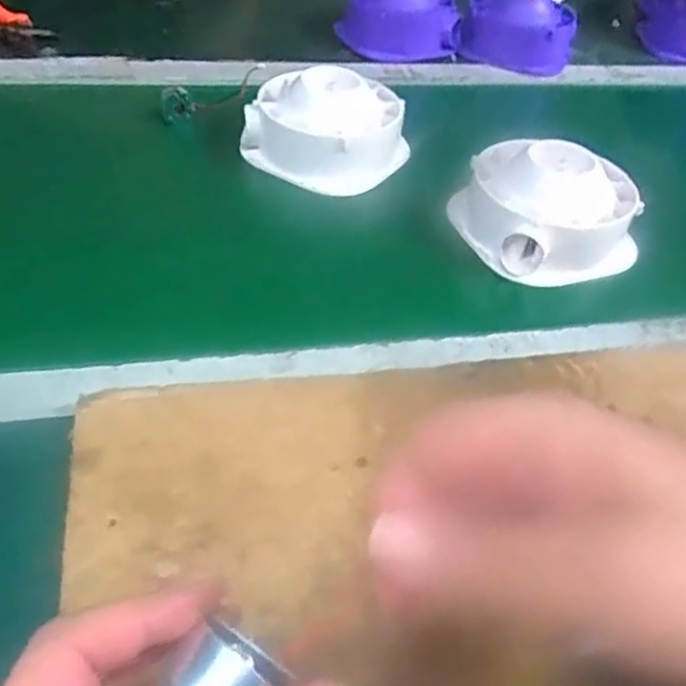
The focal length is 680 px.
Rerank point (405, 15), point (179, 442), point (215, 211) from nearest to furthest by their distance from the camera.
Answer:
1. point (179, 442)
2. point (215, 211)
3. point (405, 15)

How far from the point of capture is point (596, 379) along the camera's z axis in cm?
43.1

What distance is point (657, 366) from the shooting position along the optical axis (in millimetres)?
449

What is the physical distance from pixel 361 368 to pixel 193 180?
0.355 meters

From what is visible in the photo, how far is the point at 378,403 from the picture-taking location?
390 mm

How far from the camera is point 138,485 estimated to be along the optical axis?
1.105ft

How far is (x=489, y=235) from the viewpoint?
525 mm

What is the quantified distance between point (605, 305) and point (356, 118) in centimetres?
71.0

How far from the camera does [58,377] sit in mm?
391

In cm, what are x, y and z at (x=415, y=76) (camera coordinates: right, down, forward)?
(8.2, -30.2, 75.7)

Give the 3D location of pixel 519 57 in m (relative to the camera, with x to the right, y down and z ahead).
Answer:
(0.202, -0.326, 0.763)

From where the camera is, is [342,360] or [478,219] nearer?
[342,360]

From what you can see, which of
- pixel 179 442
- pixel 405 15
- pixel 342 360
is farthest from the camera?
pixel 405 15

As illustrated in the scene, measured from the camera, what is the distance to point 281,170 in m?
0.598

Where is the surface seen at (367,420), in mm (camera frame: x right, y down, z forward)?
(14, 43, 378)

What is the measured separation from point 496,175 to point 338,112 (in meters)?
0.150

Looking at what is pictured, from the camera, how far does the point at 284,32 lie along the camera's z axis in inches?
39.43

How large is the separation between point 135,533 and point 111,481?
0.032 metres

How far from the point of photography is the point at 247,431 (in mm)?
367

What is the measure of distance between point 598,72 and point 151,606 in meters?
0.815

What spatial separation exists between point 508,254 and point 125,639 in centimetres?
39.8

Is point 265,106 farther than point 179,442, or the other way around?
point 265,106

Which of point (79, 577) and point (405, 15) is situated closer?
point (79, 577)
